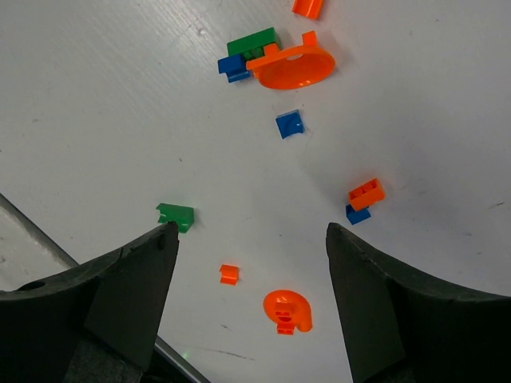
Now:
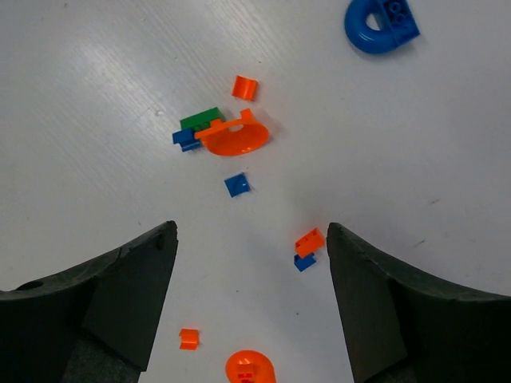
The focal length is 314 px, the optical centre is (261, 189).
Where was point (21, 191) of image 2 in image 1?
[58, 117]
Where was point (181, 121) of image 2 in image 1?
[228, 44]
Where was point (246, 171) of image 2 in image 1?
[301, 109]
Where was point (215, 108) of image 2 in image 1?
[271, 29]
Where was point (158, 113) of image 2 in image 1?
[201, 33]
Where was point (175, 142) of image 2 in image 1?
[221, 71]
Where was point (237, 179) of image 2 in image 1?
[290, 118]
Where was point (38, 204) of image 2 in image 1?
[76, 133]
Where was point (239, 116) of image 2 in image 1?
[299, 42]
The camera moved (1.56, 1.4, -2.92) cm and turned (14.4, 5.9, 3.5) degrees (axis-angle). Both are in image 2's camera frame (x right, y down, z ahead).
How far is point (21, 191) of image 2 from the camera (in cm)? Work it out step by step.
Match in image 1: (58, 117)
Lens distortion: small
Corrected for the turn = (58, 117) rotated by (-14.4, -5.9, -3.5) degrees = (12, 209)
Parallax in y = 209 - 191 = 18 px
Pixels from centre = 209 - 189 = 20 px
Depth = (focal length × move down - pixels from centre × move ahead) / parallax = (314 × 1.4 - 20 × (-2.92)) / 18 = (439.6 - (-58.4)) / 18 = 498 / 18 = 27.7 cm
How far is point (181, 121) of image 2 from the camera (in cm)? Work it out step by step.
Match in image 1: (228, 44)
Lens distortion: small
Corrected for the turn = (228, 44) rotated by (-14.4, -5.9, -3.5) degrees = (193, 133)
Parallax in x = 193 - 181 = 12 px
Pixels from centre = 193 - 261 = -68 px
Depth = (focal length × move right - pixels from centre × move ahead) / parallax = (314 × 1.56 - (-68) × (-2.92)) / 12 = (489.84 - 198.56) / 12 = 291.28 / 12 = 24.3 cm
